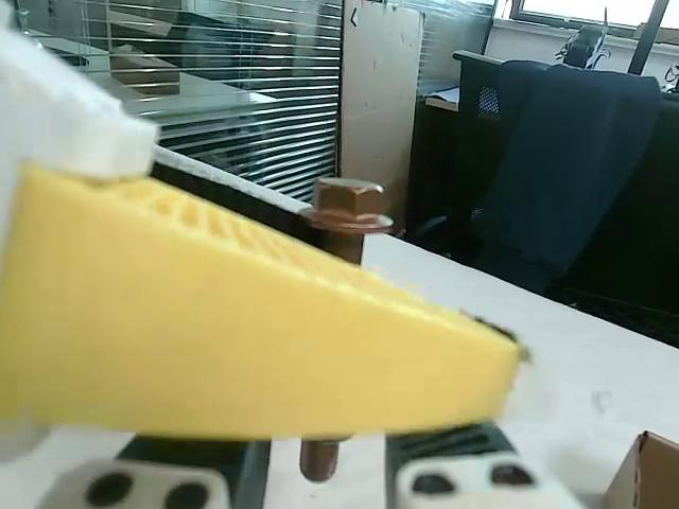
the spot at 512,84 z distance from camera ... 46.8 cm.
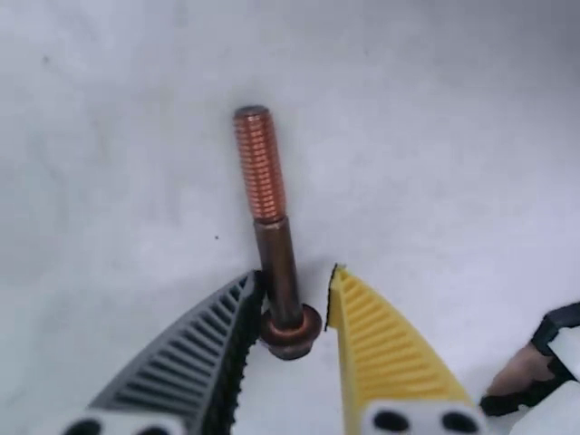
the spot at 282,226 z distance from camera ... 12.2 cm.
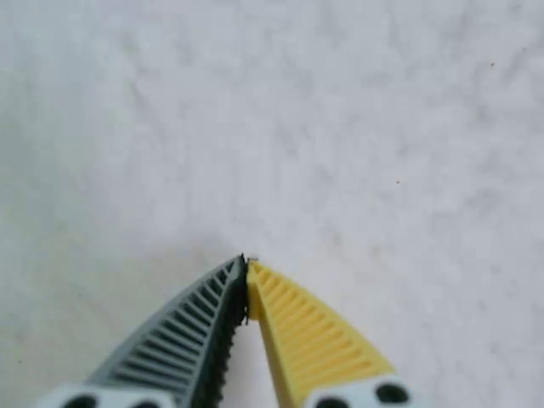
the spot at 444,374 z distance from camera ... 12.7 cm.
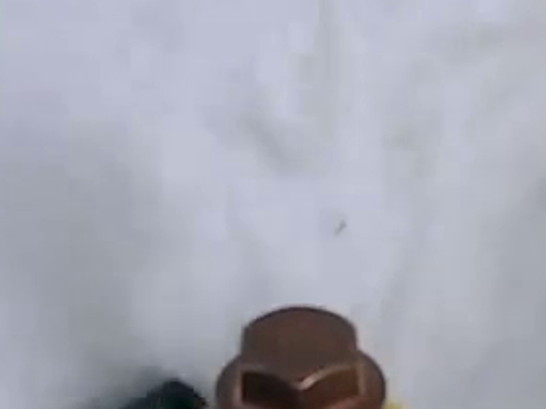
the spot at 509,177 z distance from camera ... 16.6 cm.
